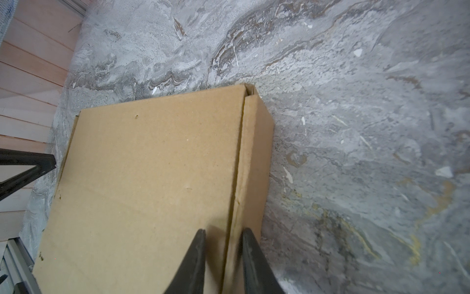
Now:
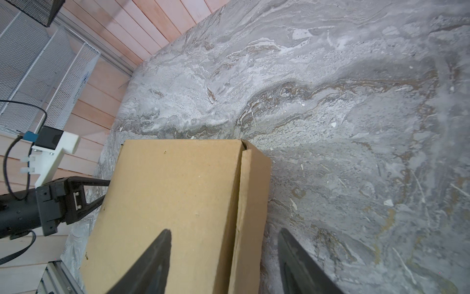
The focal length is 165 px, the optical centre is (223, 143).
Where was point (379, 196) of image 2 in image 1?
[428, 161]
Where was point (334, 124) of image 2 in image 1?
[359, 52]
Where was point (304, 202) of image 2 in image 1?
[304, 172]
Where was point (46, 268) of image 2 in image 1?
[7, 246]
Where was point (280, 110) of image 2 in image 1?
[274, 39]
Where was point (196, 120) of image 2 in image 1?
[159, 65]
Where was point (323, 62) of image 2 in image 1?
out of view
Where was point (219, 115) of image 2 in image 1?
[189, 56]
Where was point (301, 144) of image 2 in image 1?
[304, 87]
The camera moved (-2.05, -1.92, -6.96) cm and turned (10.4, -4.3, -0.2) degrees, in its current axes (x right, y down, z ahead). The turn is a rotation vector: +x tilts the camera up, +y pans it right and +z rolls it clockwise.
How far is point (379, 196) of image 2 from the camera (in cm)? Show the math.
Match in image 1: (428, 161)
Lens distortion: small
With the camera's turn undone = (428, 161) rotated by (-10.4, 4.3, 0.2) degrees = (472, 197)
Parallax in x = 472 - 379 = 93 px
Pixels from centre = 472 - 223 = 249 px
Depth = (focal length * move right - pixels from centre * move ahead) / parallax = (165 * (-2.05) - 249 * (-6.96)) / 93 = (-338.25 - (-1733.04)) / 93 = 1394.79 / 93 = 15.0 cm
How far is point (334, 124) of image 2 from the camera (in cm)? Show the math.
Match in image 1: (359, 52)
Lens distortion: small, but non-square pixels can throw off triangulation
Depth ≈ 19.2 cm
